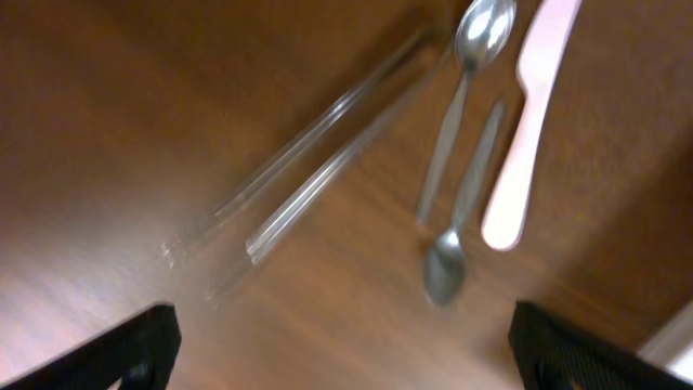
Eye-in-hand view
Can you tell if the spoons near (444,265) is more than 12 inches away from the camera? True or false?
false

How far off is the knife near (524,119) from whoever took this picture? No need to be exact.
8 inches

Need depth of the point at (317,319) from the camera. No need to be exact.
10 inches

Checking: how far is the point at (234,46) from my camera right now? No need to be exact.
9 inches

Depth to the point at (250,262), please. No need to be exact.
10 inches

